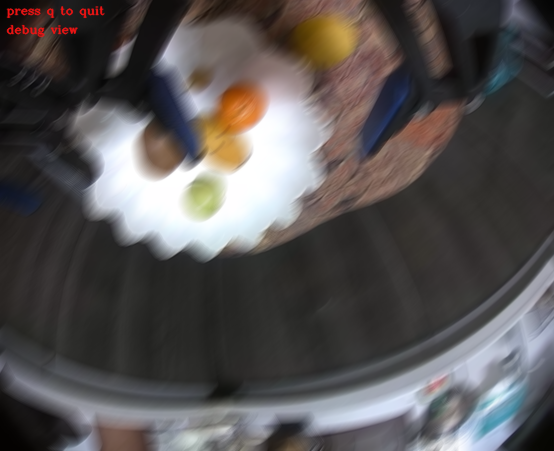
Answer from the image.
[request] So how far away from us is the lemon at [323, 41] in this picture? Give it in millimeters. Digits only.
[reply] 134
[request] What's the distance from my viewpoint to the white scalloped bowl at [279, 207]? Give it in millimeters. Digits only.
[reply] 271
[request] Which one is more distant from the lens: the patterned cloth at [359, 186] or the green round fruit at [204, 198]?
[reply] patterned cloth
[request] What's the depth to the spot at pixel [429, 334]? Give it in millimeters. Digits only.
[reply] 251
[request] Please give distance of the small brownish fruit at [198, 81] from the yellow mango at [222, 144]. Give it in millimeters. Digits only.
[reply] 78
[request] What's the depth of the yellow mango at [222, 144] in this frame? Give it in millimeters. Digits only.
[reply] 195
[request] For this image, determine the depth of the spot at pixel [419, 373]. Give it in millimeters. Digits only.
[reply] 209
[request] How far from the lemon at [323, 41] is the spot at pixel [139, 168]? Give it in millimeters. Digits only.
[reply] 258
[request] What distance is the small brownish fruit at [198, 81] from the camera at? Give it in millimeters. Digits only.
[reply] 179
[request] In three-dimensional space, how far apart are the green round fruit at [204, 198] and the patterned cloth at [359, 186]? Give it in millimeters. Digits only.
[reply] 242
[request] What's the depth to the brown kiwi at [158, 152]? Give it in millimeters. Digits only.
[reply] 178
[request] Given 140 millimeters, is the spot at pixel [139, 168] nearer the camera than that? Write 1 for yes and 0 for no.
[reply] 0
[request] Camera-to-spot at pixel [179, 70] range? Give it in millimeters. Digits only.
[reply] 164
